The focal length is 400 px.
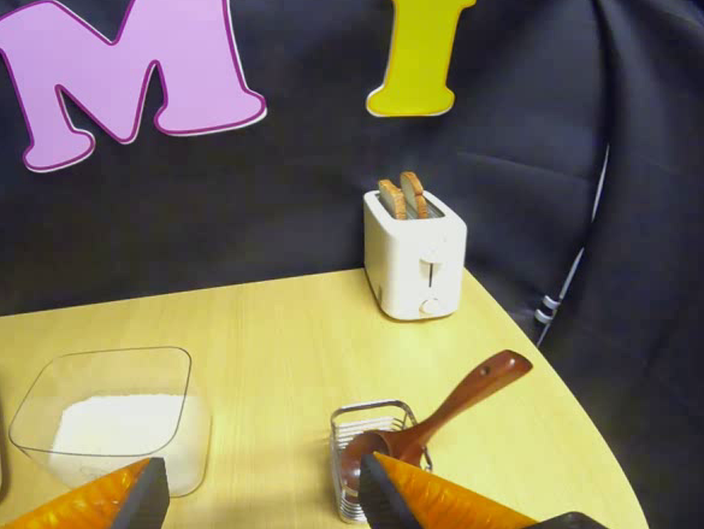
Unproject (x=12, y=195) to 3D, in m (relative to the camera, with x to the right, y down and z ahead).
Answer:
(-0.501, -0.141, 0.416)

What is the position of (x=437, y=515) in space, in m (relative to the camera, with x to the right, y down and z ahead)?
(0.032, 0.082, 0.093)

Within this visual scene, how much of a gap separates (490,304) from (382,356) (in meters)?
0.24

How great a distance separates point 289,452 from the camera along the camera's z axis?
1.241ft

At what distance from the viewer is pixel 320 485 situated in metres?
0.34

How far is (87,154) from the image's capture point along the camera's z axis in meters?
0.43

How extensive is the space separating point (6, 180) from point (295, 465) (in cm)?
60.5

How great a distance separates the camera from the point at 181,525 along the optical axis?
0.898 feet

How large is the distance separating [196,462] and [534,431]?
388mm

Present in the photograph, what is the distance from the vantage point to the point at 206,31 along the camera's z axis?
0.38m

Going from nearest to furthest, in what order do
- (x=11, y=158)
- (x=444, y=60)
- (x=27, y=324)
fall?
(x=11, y=158) < (x=444, y=60) < (x=27, y=324)

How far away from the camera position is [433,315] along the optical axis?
0.59m

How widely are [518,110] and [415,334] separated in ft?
1.57

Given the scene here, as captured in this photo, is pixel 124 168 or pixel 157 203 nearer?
pixel 124 168

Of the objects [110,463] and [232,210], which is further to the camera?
[232,210]

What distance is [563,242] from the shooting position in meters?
0.72

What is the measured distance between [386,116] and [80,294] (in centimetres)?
66.1

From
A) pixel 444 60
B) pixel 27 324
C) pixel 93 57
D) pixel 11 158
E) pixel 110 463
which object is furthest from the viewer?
pixel 27 324

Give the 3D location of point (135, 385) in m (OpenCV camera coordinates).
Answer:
(-0.268, 0.172, 0.411)

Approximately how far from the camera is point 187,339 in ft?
1.85

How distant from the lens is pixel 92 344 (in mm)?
538

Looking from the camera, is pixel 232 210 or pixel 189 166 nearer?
pixel 189 166

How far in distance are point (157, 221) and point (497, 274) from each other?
66.4cm
